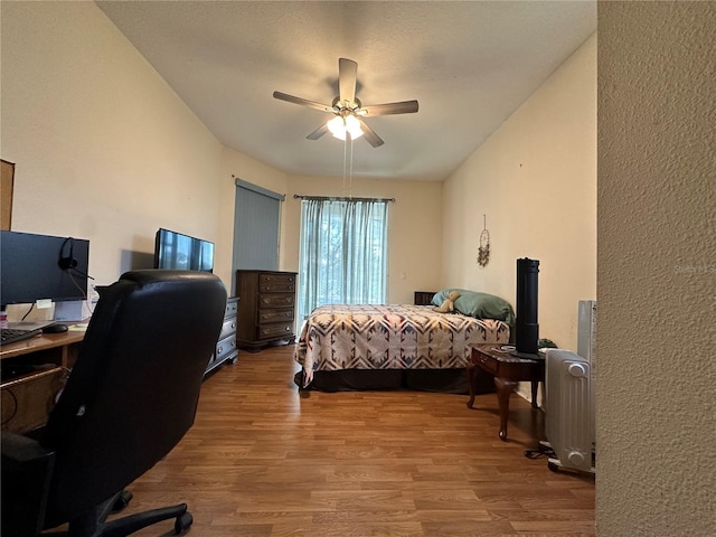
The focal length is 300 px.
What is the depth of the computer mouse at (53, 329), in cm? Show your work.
Endpoints: (42, 330), (68, 327)
True size ~ 11.4 cm
Size in pixels = sqrt((68 - 42)**2 + (330 - 327)**2) = 26 px
Distance from the camera = focal length * true size / size in pixels = 300 * 11.4 / 26 = 131.5 cm
